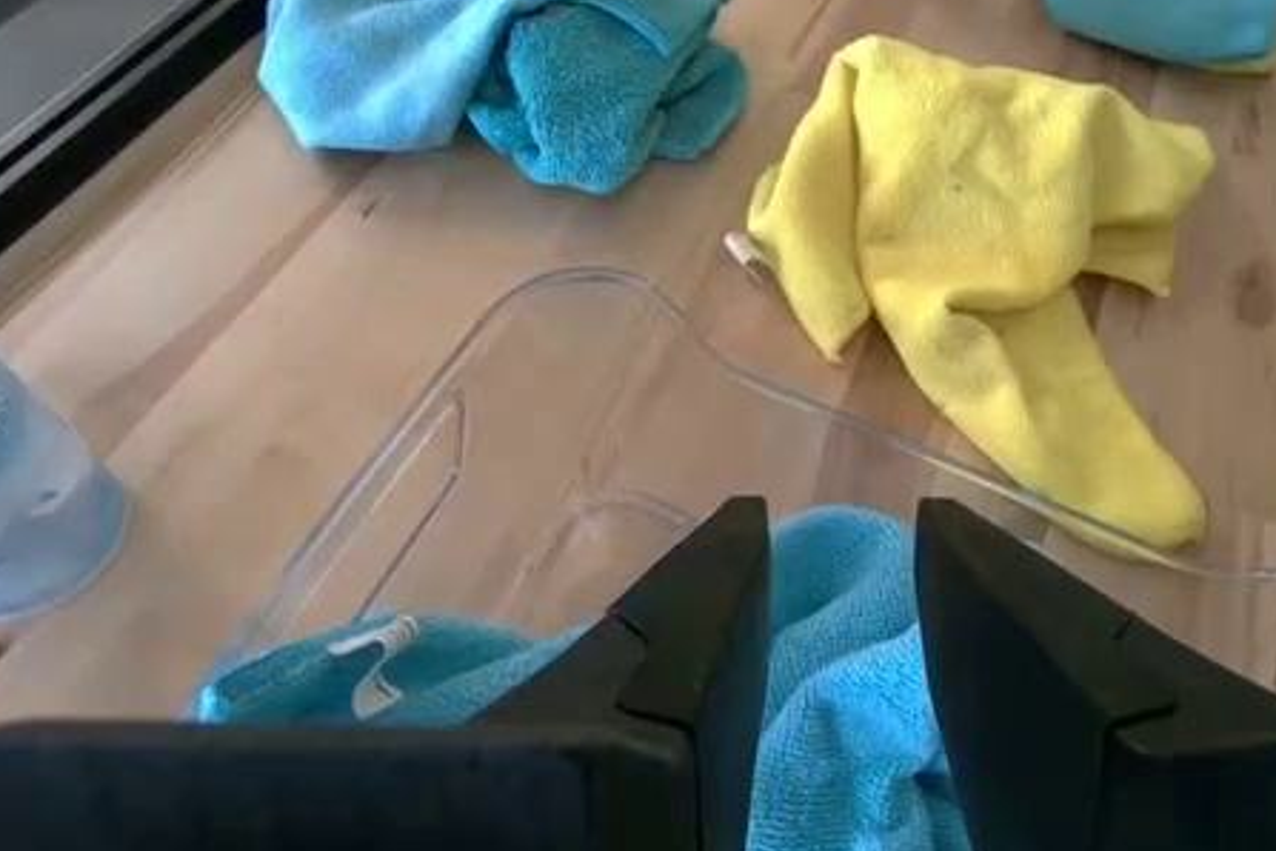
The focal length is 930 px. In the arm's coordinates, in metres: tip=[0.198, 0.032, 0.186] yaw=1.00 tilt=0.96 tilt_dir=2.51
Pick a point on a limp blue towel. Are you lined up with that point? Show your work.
Limp blue towel: pixel (854, 806)
Where the gripper would land, going straight down: (741, 834)
Gap right in the picture ≈ 0.026 m
Gap up in the picture ≈ 0.000 m
Picture right, in the arm's axes = (cos(yaw), sin(yaw)) = (cos(1.00), sin(1.00)) = (0.540, 0.841)
Picture up, in the arm's axes = (-sin(yaw), cos(yaw)) = (-0.841, 0.540)
Move = gap right × picture right + gap up × picture up = 0.026 × (0.540, 0.841) + 0.000 × (-0.841, 0.540) = (0.014, 0.022) m
Target = tip + move = (0.198, 0.032) + (0.014, 0.022) = (0.212, 0.054) m
Distance to move = √(0.014² + 0.022²) = 0.026 m
Lined up (within 0.02 m)? 0.026 ≥ 0.02, so no
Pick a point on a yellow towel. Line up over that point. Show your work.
Yellow towel: pixel (974, 181)
Where the gripper would land, going straight down: (741, 834)
Gap right in the picture ≈ 0.089 m
Gap up in the picture ≈ 0.241 m
Picture right, in the arm's axes = (cos(yaw), sin(yaw)) = (cos(1.00), sin(1.00)) = (0.540, 0.841)
Picture up, in the arm's axes = (-sin(yaw), cos(yaw)) = (-0.841, 0.540)
Move = gap right × picture right + gap up × picture up = 0.089 × (0.540, 0.841) + 0.241 × (-0.841, 0.540) = (-0.155, 0.205) m
Target = tip + move = (0.198, 0.032) + (-0.155, 0.205) = (0.043, 0.237) m
Distance to move = √((-0.155)² + 0.205²) = 0.257 m
Lined up already (within 0.02 m)? 0.257 ≥ 0.02, so no
